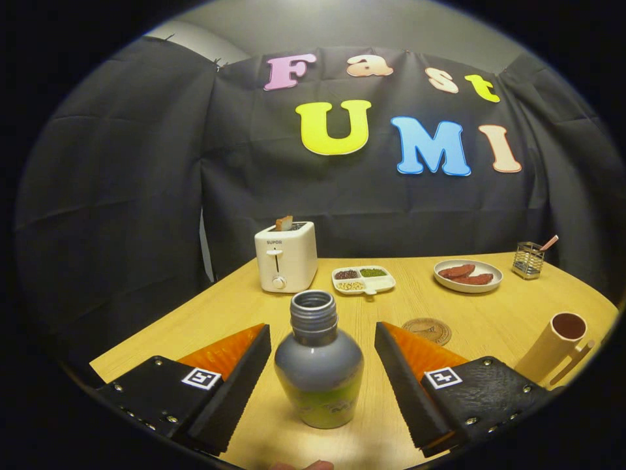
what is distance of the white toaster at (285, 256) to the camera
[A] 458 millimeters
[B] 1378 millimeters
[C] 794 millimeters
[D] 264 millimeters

A

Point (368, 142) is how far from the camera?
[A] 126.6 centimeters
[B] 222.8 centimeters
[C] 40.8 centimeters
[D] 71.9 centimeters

D

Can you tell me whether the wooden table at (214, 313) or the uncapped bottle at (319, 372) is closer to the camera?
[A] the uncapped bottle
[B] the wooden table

A

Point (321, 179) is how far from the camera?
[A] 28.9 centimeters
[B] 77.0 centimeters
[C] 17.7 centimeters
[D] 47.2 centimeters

B

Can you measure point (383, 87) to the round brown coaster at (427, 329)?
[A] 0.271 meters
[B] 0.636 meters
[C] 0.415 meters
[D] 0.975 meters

D

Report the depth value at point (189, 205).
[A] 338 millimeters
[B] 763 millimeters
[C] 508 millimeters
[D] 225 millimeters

B

